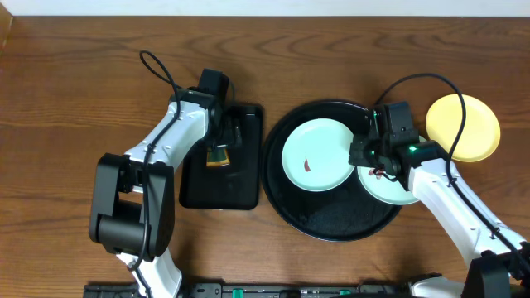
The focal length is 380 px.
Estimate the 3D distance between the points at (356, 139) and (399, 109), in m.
0.137
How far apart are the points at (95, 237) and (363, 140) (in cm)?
51.9
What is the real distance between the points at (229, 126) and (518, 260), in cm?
57.2
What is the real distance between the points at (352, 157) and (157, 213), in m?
0.433
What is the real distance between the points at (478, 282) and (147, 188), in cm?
40.1
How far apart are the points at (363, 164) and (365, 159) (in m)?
0.011
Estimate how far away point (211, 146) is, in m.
0.837
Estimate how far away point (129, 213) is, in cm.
48.8
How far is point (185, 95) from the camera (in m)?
0.656
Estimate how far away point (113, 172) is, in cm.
47.2
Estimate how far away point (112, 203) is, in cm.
47.7
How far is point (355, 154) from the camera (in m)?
0.766
